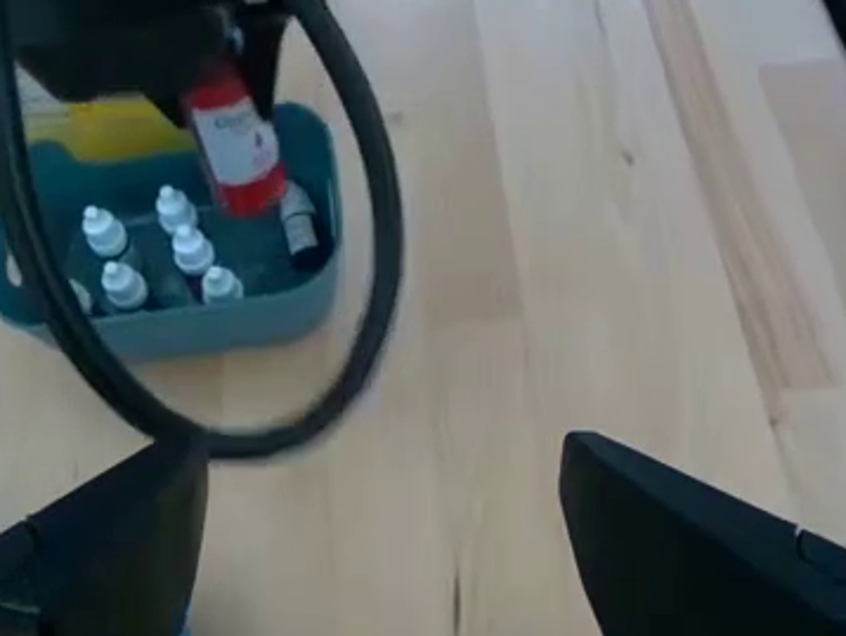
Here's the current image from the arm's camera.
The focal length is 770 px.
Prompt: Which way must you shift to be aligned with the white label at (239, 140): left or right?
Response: left

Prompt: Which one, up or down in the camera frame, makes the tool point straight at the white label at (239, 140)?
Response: up

